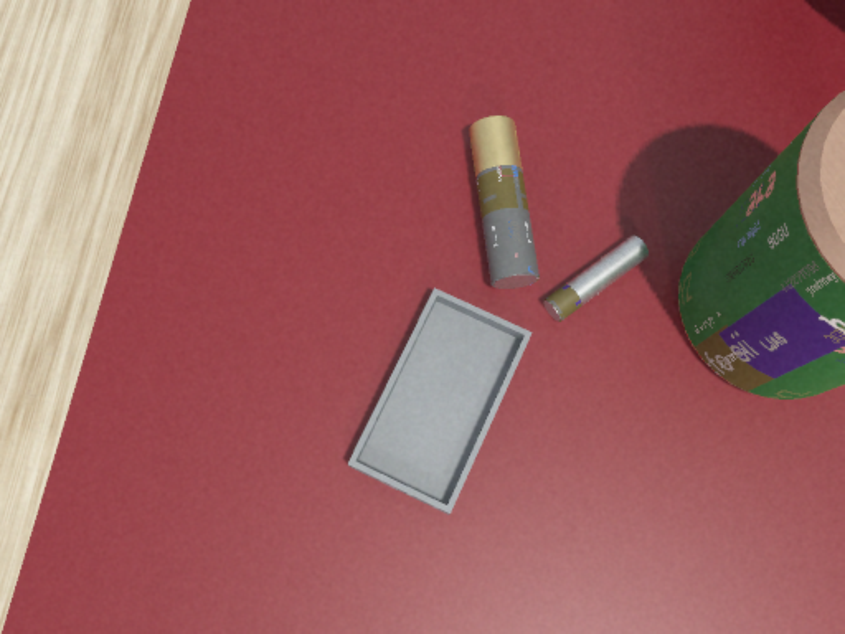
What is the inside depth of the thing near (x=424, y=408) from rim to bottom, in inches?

0.3 inches.

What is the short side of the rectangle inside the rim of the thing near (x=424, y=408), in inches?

1.4 inches.

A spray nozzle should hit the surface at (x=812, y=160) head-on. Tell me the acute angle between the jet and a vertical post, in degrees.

44°.

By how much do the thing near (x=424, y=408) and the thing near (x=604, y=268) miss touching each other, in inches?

0.5 inches.

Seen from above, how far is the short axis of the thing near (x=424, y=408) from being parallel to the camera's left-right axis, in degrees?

22°.

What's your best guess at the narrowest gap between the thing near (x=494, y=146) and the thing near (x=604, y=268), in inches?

0.3 inches.

